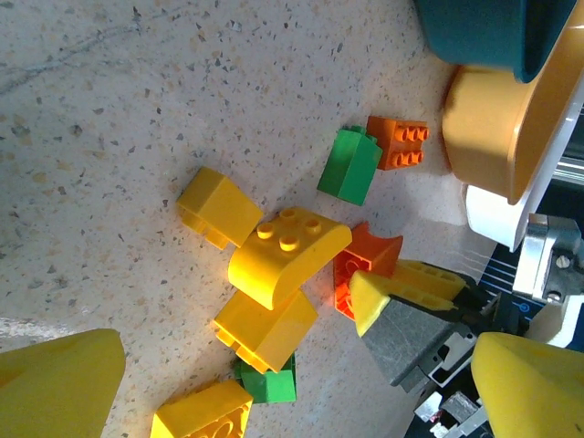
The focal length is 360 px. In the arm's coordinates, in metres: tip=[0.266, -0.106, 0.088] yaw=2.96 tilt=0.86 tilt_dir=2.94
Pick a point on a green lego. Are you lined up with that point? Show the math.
Green lego: pixel (356, 154)
Going straight down, the gripper lands at: (147, 244)
Error right in the picture ≈ 0.120 m
Error up in the picture ≈ 0.012 m
Picture right, in the arm's axes = (cos(yaw), sin(yaw)) = (cos(2.96), sin(2.96)) = (-0.984, 0.181)
Picture up, in the arm's axes = (-sin(yaw), cos(yaw)) = (-0.181, -0.984)
Move = error right * picture right + error up * picture up = 0.120 * (-0.984, 0.181) + 0.012 * (-0.181, -0.984) = (-0.120, 0.010) m
Goal = tip + move = (0.266, -0.106) + (-0.120, 0.010) = (0.146, -0.096) m
Length of the move = sqrt((-0.120)^2 + 0.010^2) = 0.120 m
Lined up (within 0.02 m)? 0.120 >= 0.02, so no
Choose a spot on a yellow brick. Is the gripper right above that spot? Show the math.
Yellow brick: pixel (217, 210)
Going straight down, the gripper lands at: (147, 244)
Error right in the picture ≈ 0.023 m
Error up in the picture ≈ 0.011 m
Picture right, in the arm's axes = (cos(yaw), sin(yaw)) = (cos(2.96), sin(2.96)) = (-0.984, 0.181)
Picture up, in the arm's axes = (-sin(yaw), cos(yaw)) = (-0.181, -0.984)
Move = error right * picture right + error up * picture up = 0.023 * (-0.984, 0.181) + 0.011 * (-0.181, -0.984) = (-0.025, -0.007) m
Goal = tip + move = (0.266, -0.106) + (-0.025, -0.007) = (0.241, -0.113) m
Length of the move = sqrt((-0.025)^2 + (-0.007)^2) = 0.026 m
Lined up (within 0.02 m)? 0.026 >= 0.02, so no
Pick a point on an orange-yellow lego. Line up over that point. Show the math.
Orange-yellow lego: pixel (215, 412)
Going straight down, the gripper lands at: (147, 244)
Error right in the picture ≈ 0.006 m
Error up in the picture ≈ -0.092 m
Picture right, in the arm's axes = (cos(yaw), sin(yaw)) = (cos(2.96), sin(2.96)) = (-0.984, 0.181)
Picture up, in the arm's axes = (-sin(yaw), cos(yaw)) = (-0.181, -0.984)
Move = error right * picture right + error up * picture up = 0.006 * (-0.984, 0.181) + (-0.092) * (-0.181, -0.984) = (0.011, 0.092) m
Goal = tip + move = (0.266, -0.106) + (0.011, 0.092) = (0.277, -0.014) m
Length of the move = sqrt(0.011^2 + 0.092^2) = 0.093 m
Already lined up (within 0.02 m)? 0.093 >= 0.02, so no
